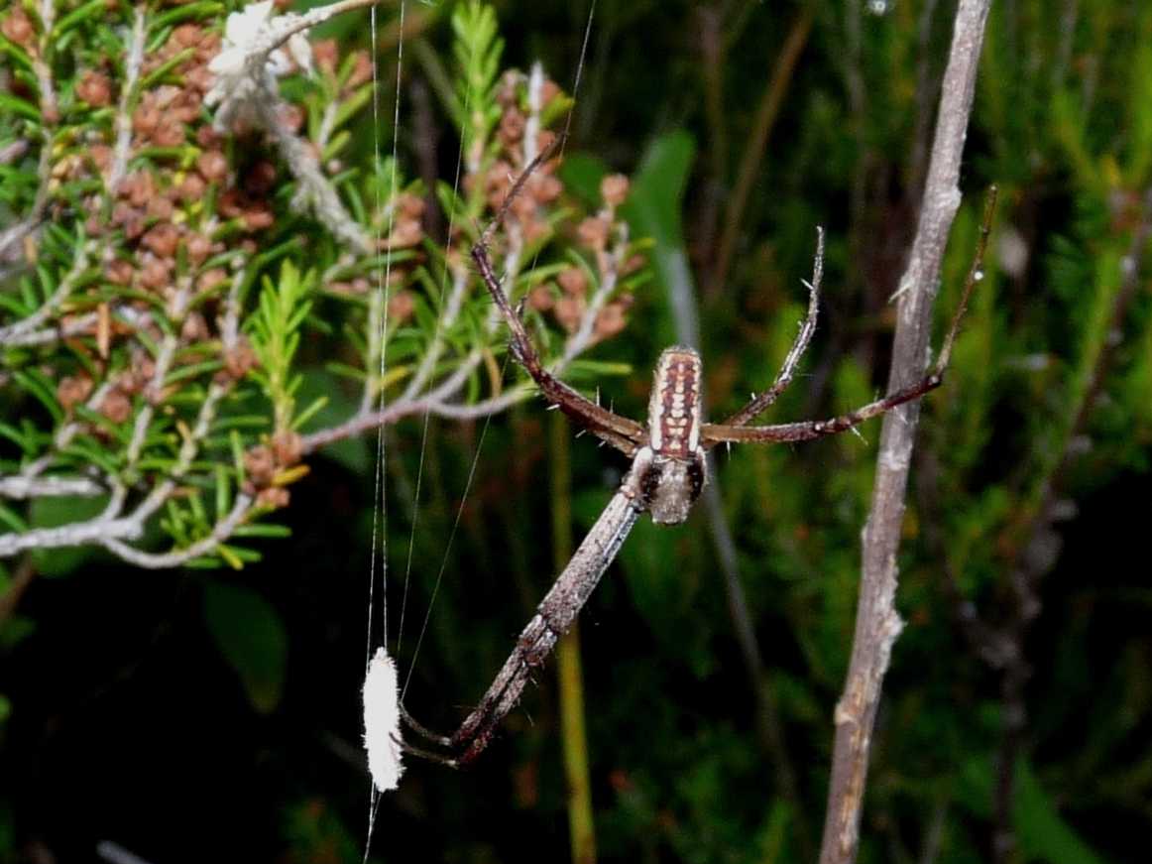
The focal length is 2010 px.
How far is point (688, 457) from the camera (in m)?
0.133
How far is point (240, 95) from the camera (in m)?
0.116
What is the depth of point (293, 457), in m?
0.121
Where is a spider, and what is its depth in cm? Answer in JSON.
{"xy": [648, 471], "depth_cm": 13.6}
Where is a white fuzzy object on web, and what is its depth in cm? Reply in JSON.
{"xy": [383, 722], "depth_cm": 11.9}
